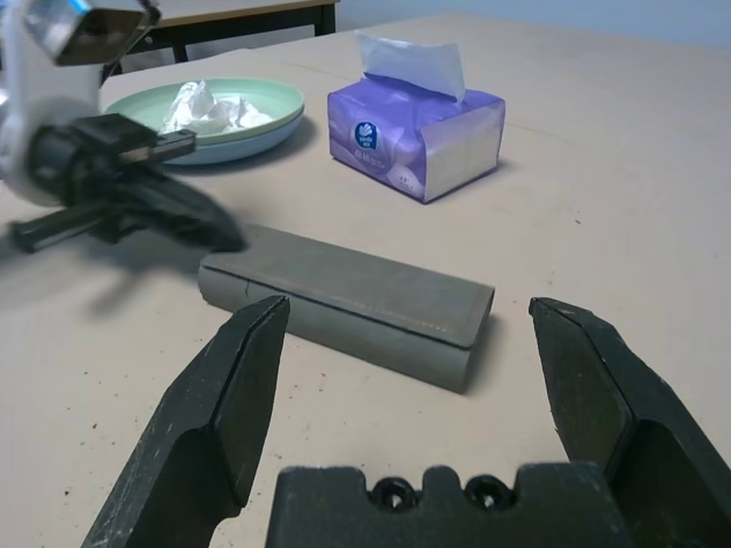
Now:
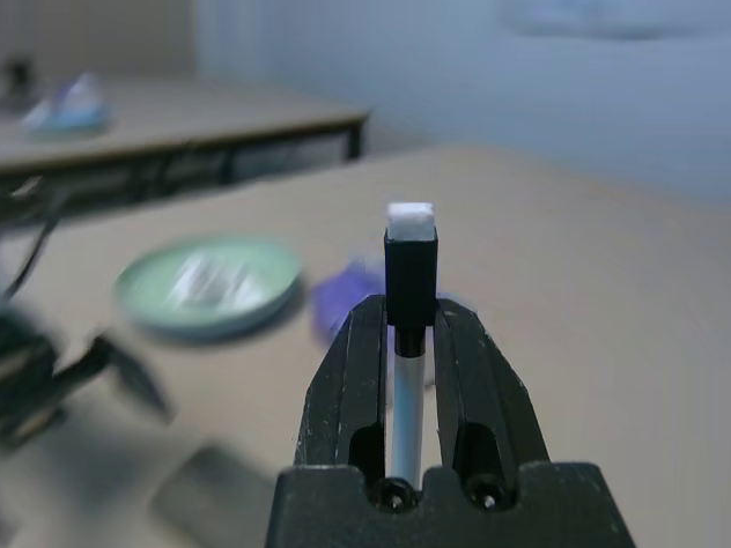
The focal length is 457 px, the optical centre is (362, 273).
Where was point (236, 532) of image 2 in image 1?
[301, 285]
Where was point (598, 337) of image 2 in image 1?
[624, 145]
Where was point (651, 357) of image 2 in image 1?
[681, 157]
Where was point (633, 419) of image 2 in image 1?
[674, 200]
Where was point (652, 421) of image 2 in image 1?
[694, 200]
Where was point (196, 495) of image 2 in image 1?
[247, 262]
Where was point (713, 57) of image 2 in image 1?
out of view
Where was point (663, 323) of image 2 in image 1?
[685, 133]
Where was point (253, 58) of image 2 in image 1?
out of view
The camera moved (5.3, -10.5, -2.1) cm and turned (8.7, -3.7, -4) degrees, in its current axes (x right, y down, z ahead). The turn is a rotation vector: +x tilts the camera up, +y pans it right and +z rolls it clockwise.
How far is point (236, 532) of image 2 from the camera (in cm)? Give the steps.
Match in image 1: (301, 285)
Lens distortion: small
With the camera's turn undone = (301, 285) rotated by (-8.7, 3.7, 4) degrees = (327, 352)
Parallax in y = 352 - 532 = -180 px
Pixels from centre = 352 - 273 = 79 px
Depth = (focal length × move down - pixels from centre × move ahead) / parallax = (457 × (-10.5) - 79 × (-2.1)) / (-180) = (-4798.5 - (-165.9)) / (-180) = -4632.6 / (-180) = 25.7 cm
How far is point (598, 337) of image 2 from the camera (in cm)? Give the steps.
Match in image 1: (624, 145)
Lens distortion: small
With the camera's turn undone = (624, 145) rotated by (-8.7, 3.7, 4) degrees = (663, 233)
Parallax in y = 233 - 337 = -104 px
Pixels from centre = 233 - 273 = -40 px
Depth = (focal length × move down - pixels from centre × move ahead) / parallax = (457 × (-10.5) - (-40) × (-2.1)) / (-104) = (-4798.5 - 84) / (-104) = -4882.5 / (-104) = 46.9 cm
